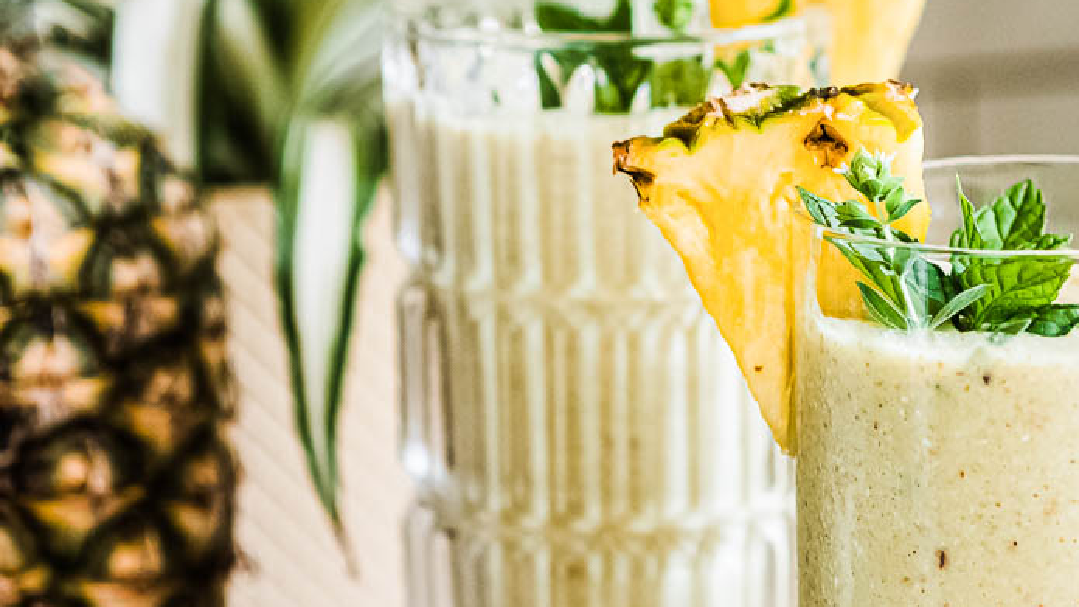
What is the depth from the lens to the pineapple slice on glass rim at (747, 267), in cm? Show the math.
Edges: (788, 86), (788, 453)
Real span across the view ≈ 5.3 cm
Apparent span = 453 - 86 = 367 px
Focal length ≈ 4310 px
Distance = focal length * real span / apparent span = 4310 * 5.3 / 367 = 62.2 cm
